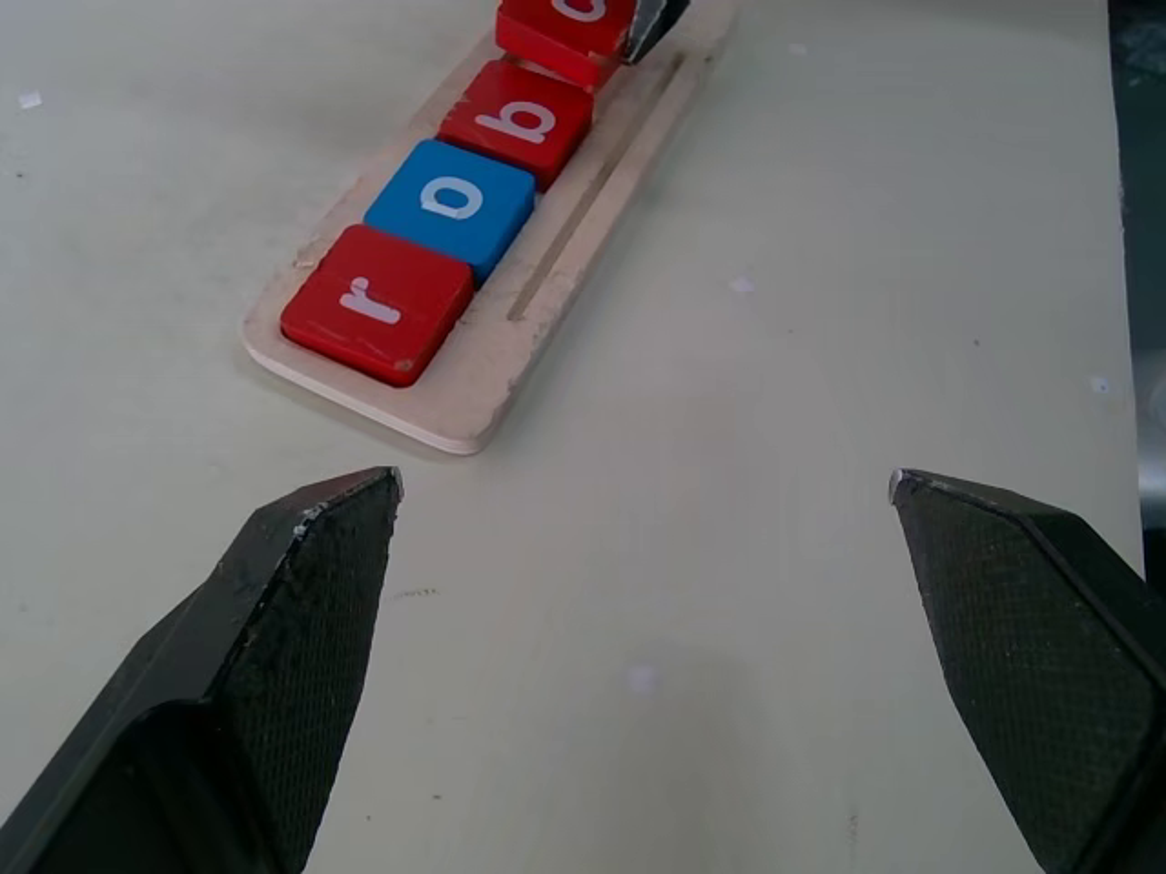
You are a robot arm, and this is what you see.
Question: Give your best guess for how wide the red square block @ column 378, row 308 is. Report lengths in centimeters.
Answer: 3.3 cm

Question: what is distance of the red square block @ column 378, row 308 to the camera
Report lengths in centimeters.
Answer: 15.3 cm

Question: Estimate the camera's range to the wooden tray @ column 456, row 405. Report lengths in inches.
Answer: 5.9 in

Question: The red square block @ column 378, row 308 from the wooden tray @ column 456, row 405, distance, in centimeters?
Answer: 2.7 cm

